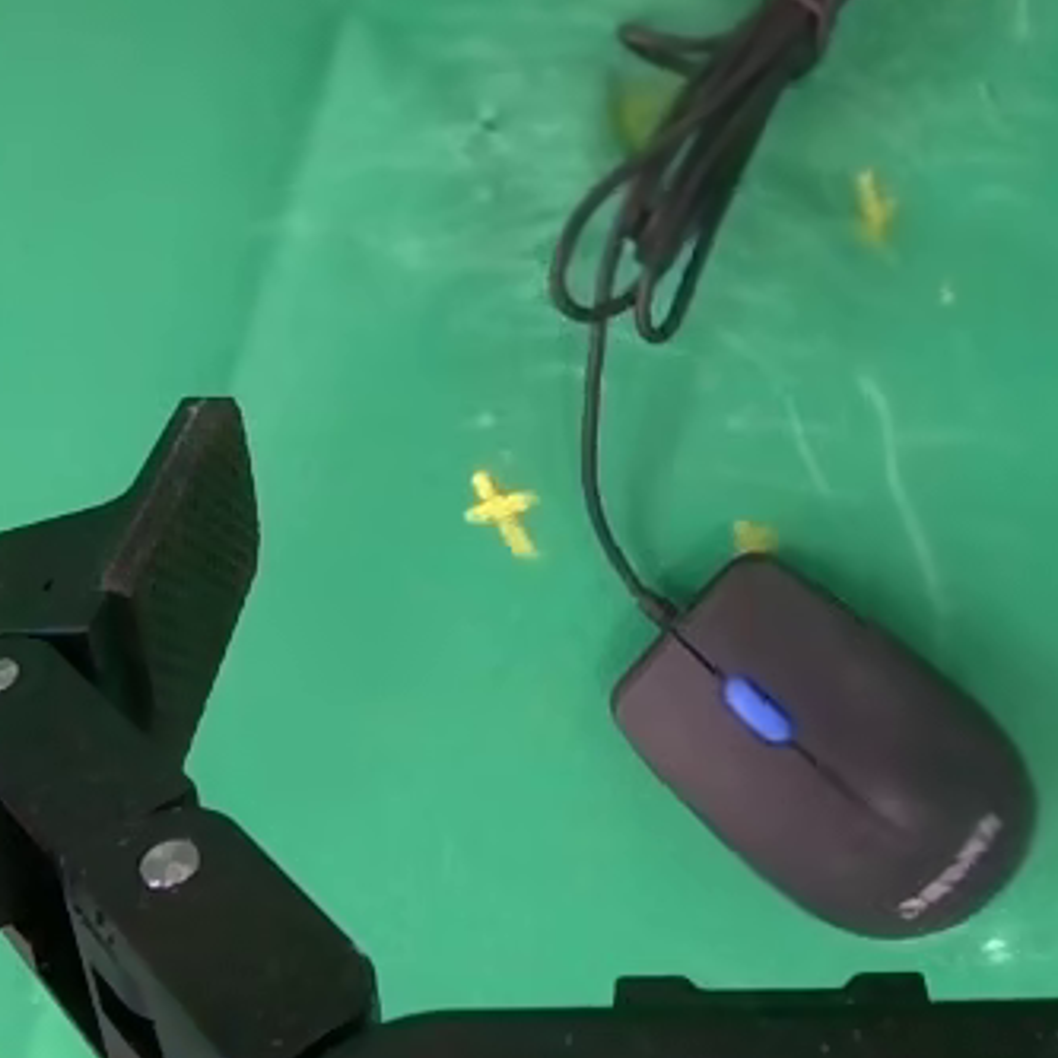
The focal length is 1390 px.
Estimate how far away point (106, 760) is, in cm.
9.1
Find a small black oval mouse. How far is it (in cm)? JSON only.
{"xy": [821, 748], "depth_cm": 30.0}
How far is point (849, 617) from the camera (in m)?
0.304
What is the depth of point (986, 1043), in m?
0.068
